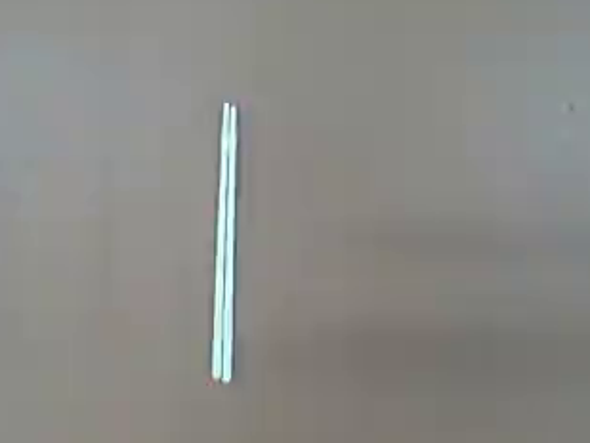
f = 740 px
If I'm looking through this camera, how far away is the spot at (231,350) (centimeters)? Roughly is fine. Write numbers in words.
Sixty-two centimetres
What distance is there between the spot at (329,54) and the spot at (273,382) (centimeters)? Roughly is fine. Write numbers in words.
Twenty-seven centimetres
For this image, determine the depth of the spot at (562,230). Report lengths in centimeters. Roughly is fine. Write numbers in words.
Sixty-three centimetres
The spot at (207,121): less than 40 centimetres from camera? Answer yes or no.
No
